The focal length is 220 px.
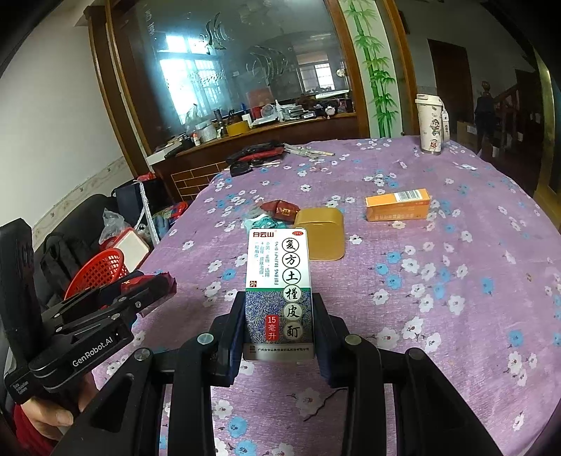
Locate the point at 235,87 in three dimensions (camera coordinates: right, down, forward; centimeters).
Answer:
(-21.3, -79.6, 88.8)

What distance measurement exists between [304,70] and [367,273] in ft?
3.276

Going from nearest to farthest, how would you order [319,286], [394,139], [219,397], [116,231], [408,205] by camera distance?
[219,397], [319,286], [408,205], [394,139], [116,231]

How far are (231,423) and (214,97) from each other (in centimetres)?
127.7

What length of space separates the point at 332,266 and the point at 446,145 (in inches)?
25.43

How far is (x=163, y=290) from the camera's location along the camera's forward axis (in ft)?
0.525

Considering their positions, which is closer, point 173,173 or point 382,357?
point 382,357

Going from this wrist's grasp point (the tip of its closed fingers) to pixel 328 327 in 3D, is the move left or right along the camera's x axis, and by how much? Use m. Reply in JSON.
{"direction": "right", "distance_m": 0.020}

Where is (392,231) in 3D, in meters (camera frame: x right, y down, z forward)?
(0.170, -0.016, 0.284)

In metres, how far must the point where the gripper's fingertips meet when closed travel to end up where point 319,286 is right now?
0.128

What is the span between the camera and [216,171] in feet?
3.405

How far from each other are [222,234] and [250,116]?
2.692 feet

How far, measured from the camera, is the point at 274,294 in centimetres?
10.6

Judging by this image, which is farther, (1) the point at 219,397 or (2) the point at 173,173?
(2) the point at 173,173

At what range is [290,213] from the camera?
0.338 metres

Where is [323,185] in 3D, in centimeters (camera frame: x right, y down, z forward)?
(10.1, -12.3, 44.6)

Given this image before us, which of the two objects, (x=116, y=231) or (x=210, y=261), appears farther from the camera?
(x=116, y=231)

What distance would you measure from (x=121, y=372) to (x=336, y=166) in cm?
56.8

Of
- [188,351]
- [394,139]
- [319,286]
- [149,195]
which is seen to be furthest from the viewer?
[149,195]

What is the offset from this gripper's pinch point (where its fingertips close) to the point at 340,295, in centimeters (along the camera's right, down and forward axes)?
(7.1, 2.3, 9.9)

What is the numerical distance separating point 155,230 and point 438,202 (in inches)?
44.43

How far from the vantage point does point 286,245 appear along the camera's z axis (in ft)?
0.391

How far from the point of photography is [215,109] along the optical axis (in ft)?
3.222

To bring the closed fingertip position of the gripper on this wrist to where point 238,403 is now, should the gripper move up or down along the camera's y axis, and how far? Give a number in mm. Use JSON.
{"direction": "down", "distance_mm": 111}

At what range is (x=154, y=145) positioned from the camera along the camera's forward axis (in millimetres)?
1114

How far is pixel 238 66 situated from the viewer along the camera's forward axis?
80.7 centimetres

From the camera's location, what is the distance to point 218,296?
27.2 centimetres
